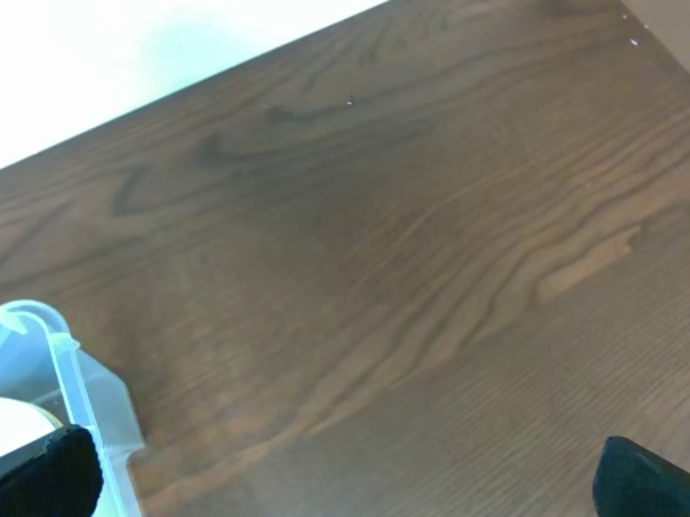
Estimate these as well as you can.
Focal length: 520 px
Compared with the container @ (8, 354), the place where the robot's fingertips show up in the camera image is lower.
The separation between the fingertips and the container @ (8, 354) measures 31 cm.
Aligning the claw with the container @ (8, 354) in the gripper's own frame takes 21 cm to the left and 10 cm down.
